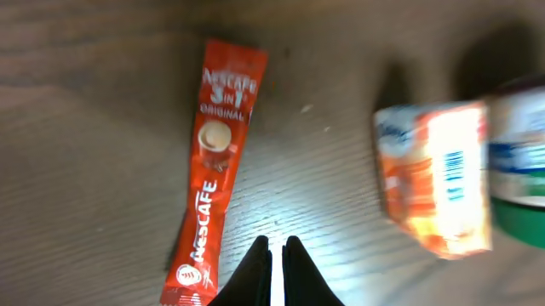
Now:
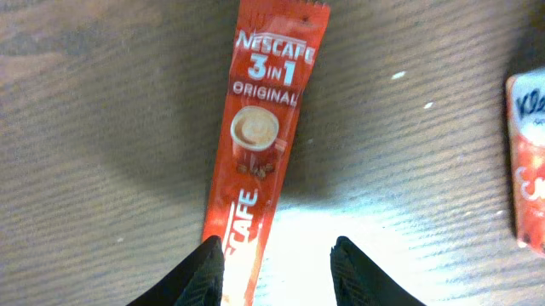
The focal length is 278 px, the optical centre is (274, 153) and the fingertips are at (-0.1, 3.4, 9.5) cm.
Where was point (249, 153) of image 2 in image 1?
[211, 154]
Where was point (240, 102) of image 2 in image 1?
[205, 118]
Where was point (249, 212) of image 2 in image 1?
[210, 198]
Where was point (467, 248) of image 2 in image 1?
[358, 225]
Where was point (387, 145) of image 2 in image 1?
[300, 156]
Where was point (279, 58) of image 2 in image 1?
[232, 88]
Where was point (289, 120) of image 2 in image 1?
[238, 130]
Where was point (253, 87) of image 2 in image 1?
[214, 108]
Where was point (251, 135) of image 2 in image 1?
[212, 141]
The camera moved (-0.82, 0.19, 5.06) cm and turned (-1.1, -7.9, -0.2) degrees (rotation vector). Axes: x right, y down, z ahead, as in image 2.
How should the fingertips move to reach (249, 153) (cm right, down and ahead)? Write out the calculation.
Match in image 1: (211, 154)
Lens distortion: small
Without the rotation = (211, 154) rotated by (1.1, 7.9, 0.2) degrees = (250, 149)
Shift in y = 149 − 153 = -4 px, too small to triangulate
Depth ≈ 10.7 cm
Right of the camera = (x − centre x) × depth ÷ focal length = (249 − 274) × 10.7 ÷ 278 = -1.0 cm
Down from the camera = (y − centre y) × depth ÷ focal length = (153 − 153) × 10.7 ÷ 278 = 0.0 cm
Offset = (right, down, depth) − fingertips = (-1.0, 0.0, 10.7) − (-0.1, 3.4, 9.5) = (-0.9, -3.4, 1.2) cm
Between the fingers? no
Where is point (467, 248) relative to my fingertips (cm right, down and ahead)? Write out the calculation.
Match in image 1: (358, 225)
Lens distortion: small
Without the rotation = (358, 225) rotated by (1.1, 7.9, 0.2) degrees = (401, 223)
Shift in x = 401 − 467 = -66 px
Pixels from centre = 401 − 274 = 127 px
Depth = (focal length × move right − pixels from centre × move ahead) ÷ shift = (278 × (-0.82) − 127 × 5.06) ÷ (-66) = (-227.96 − 642.62) ÷ (-66) = -870.58 ÷ (-66) = 13.2 cm
Right of the camera ≈ 9.3 cm
Down from the camera ≈ 4.6 cm
Offset = (right, down, depth) − fingertips = (9.3, 4.6, 13.2) − (-0.1, 3.4, 9.5) = (9.4, 1.2, 3.7) cm
Between the fingers? no
